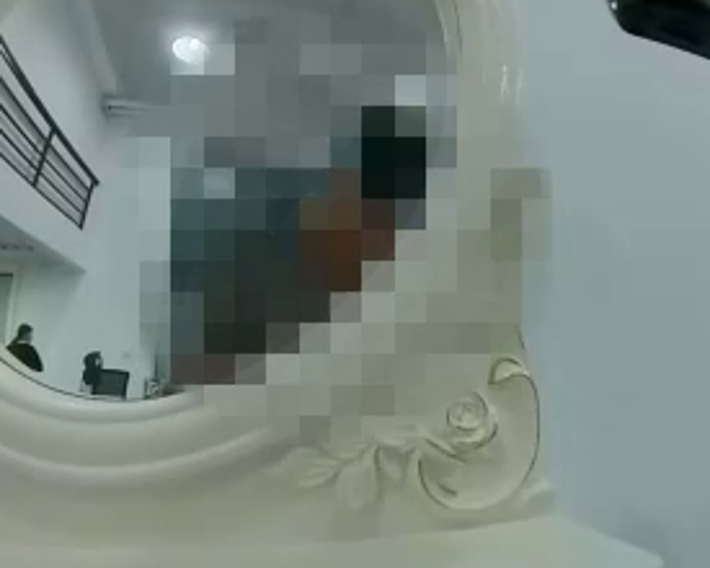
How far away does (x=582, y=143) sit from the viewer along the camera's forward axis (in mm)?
395

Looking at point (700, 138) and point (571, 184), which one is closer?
point (571, 184)

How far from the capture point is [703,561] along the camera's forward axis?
1.066 ft

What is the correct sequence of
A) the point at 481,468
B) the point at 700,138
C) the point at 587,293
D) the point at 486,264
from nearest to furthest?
the point at 481,468 < the point at 486,264 < the point at 587,293 < the point at 700,138

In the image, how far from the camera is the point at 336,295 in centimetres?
29.7

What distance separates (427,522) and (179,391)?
0.657ft

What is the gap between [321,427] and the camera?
269mm

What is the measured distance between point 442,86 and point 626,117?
10.23 inches

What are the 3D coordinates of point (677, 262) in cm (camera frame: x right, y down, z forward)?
(41.4, -6.1, 41.5)

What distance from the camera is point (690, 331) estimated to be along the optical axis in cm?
40.0

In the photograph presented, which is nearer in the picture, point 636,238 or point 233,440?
point 233,440

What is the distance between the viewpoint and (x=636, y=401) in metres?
0.354

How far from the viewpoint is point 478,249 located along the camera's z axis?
12.35 inches

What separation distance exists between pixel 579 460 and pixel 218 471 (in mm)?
333

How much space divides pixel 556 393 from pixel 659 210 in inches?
11.96

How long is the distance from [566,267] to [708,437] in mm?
373

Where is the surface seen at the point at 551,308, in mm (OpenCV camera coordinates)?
(184, 16, 349)

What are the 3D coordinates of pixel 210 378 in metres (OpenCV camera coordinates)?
(-0.103, 0.060, 0.286)

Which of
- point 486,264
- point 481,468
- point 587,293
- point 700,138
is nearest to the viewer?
point 481,468

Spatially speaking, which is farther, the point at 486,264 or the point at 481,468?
the point at 486,264

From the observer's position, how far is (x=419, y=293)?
0.295 m

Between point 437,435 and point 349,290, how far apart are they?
0.408ft

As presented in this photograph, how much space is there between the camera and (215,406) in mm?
251
